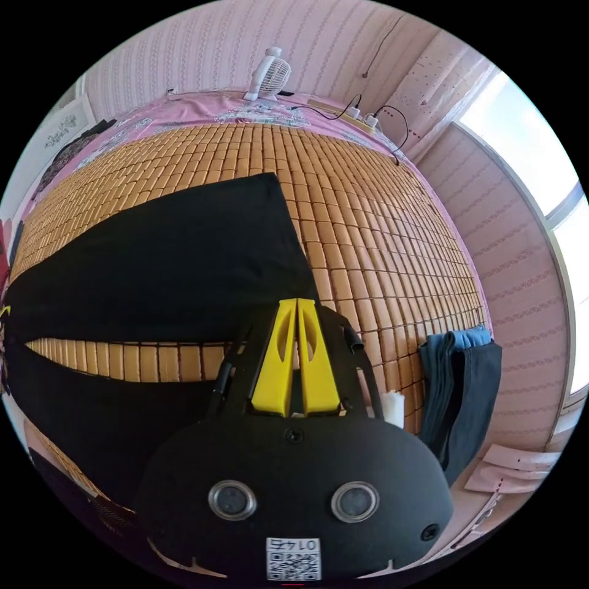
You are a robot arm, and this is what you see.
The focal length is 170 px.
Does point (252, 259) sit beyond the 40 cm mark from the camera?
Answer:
No
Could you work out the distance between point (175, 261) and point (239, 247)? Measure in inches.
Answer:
About 3.2 in
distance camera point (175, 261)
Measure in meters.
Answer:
About 0.171 m
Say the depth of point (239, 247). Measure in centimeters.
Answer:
About 19.5 cm
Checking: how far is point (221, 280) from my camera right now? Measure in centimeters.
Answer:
About 17.7 cm
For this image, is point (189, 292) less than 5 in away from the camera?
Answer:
No
